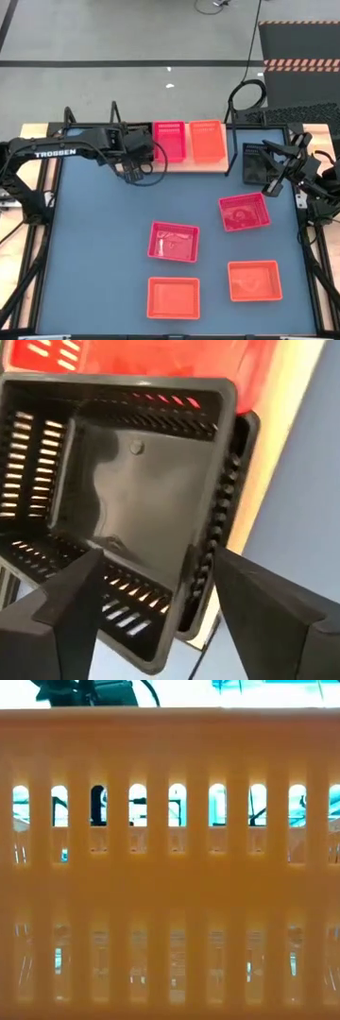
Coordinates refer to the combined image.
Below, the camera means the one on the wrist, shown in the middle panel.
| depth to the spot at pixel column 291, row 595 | 74mm. |
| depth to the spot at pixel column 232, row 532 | 192mm. |
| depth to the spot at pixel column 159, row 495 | 226mm. |
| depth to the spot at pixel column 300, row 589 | 78mm. |
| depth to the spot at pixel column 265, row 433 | 183mm. |
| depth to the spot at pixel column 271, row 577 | 84mm. |
